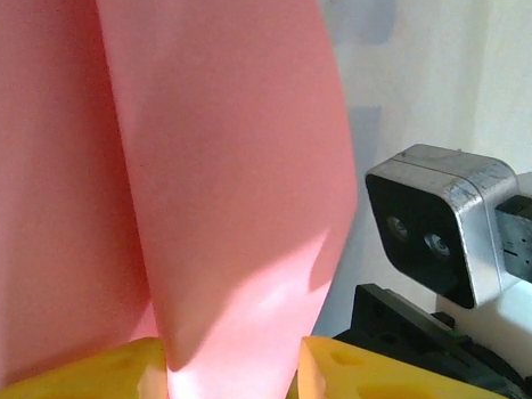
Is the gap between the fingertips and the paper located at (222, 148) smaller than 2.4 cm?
no
